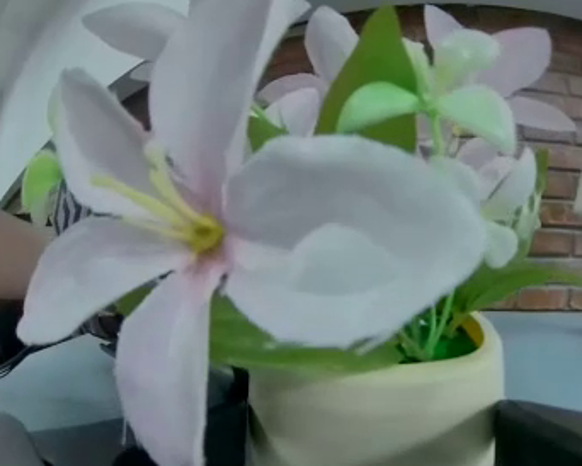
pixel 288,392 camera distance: 6.2 cm
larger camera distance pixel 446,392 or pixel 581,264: pixel 581,264
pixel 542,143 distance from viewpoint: 33.8 cm
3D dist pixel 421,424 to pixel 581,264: 57.3 cm
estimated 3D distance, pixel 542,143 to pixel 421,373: 57.1 cm
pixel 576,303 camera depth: 28.8 cm
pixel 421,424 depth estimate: 4.8 cm
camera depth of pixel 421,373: 5.1 cm
